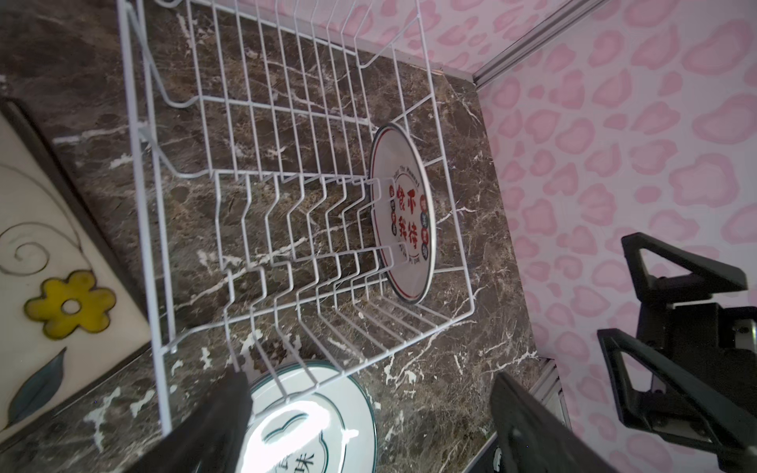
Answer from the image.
Increasing the gripper's distance from the rack @ (319, 288) requires a lateral move to the right.
The round plate @ (403, 212) is the target; the vertical direction the rack @ (319, 288) needs to travel in the image is up.
Compared with the jaws, the round plate @ (403, 212) is further to the right in the image.
